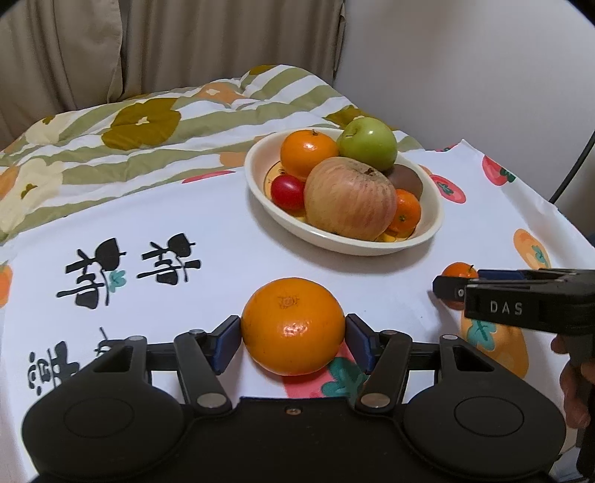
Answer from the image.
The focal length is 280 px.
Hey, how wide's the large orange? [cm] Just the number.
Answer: 5.5
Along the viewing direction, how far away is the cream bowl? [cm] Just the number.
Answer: 21.7
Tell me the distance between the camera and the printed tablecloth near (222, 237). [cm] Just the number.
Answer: 22.8
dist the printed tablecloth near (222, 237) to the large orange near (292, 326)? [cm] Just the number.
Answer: 12.3
